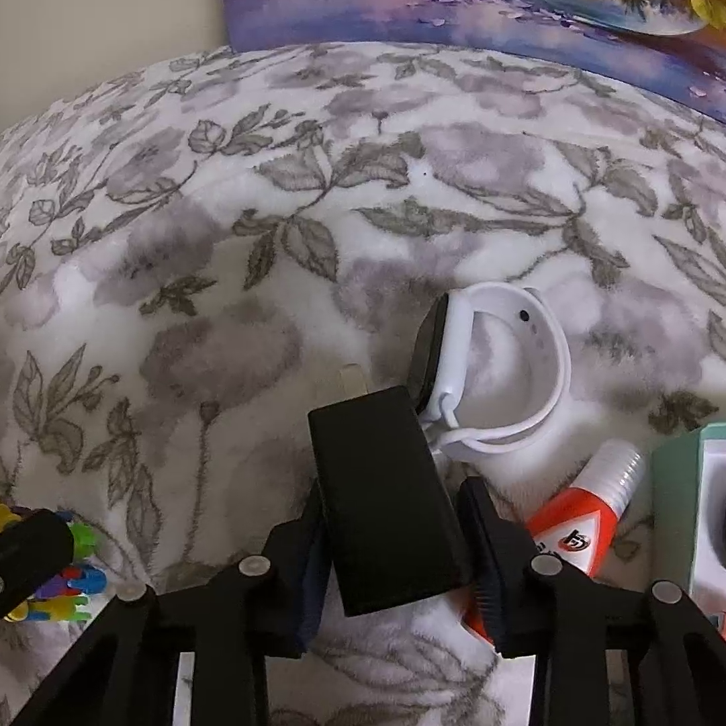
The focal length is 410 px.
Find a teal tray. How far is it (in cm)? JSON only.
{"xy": [675, 458], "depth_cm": 10.6}
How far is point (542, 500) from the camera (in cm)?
12.2
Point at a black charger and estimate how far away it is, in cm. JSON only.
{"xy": [383, 505], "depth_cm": 8.7}
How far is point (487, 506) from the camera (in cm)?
9.8
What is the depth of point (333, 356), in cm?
14.4
